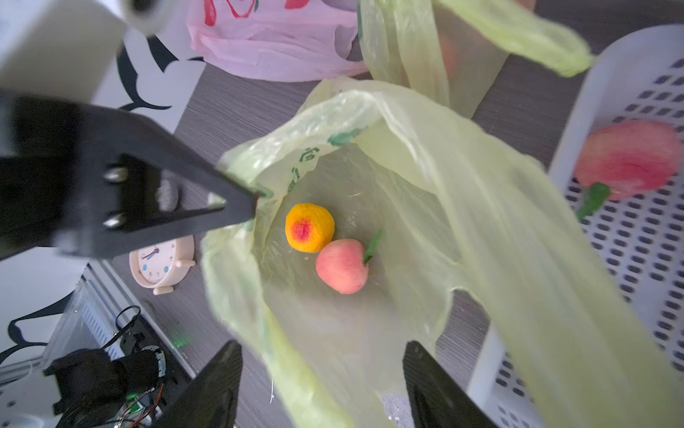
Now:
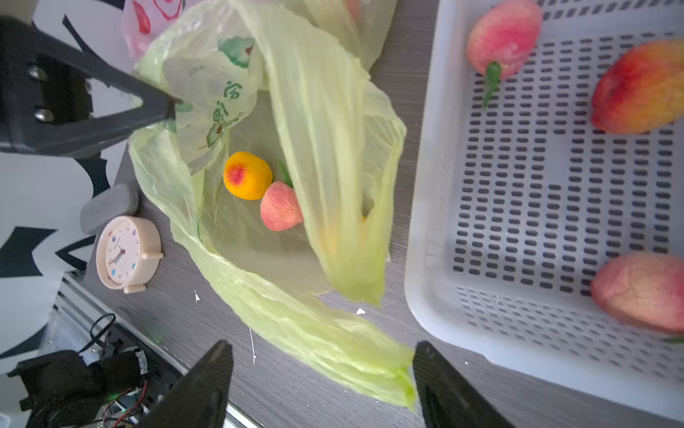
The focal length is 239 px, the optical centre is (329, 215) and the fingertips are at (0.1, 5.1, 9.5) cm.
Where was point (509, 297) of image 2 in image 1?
out of view
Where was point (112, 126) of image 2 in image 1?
[187, 229]
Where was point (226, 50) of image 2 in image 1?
[334, 140]
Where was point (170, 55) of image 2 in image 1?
[275, 161]
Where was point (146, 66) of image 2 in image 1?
[240, 165]
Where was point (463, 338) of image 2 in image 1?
out of view
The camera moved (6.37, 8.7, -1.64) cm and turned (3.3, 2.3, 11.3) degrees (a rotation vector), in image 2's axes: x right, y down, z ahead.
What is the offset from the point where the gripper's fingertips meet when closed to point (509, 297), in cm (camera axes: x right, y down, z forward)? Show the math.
Same point in image 1: out of view, so can't triangulate
Estimated depth ≈ 24.4 cm
Right of the camera ≈ 18.4 cm
Down from the camera ≈ 7.7 cm
Offset = (right, down, depth) − fingertips = (18.4, 7.7, 24.4) − (0.1, 5.1, 9.5) = (18.3, 2.6, 14.9) cm
Between the fingers? no
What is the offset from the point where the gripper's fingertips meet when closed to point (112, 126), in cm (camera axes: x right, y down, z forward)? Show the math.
Same point in image 1: (187, 229)
Lens distortion: small
Corrected for the turn = (187, 229) rotated by (-3.3, -2.3, -11.3) degrees = (180, 273)
Shift in y = 273 − 126 = 147 px
Pixels from centre = 273 − 215 = 58 px
Depth = (focal length × move down − pixels from centre × move ahead) / shift = (239 × 8.7 − 58 × (-1.64)) / 147 = (2079.3 − (-95.12)) / 147 = 2174.42 / 147 = 14.8 cm
Right of the camera ≈ -13.4 cm
Down from the camera ≈ -5.2 cm
Offset = (right, down, depth) − fingertips = (-13.4, -5.2, 14.8) − (0.1, 5.1, 9.5) = (-13.5, -10.3, 5.3) cm
Between the fingers? no
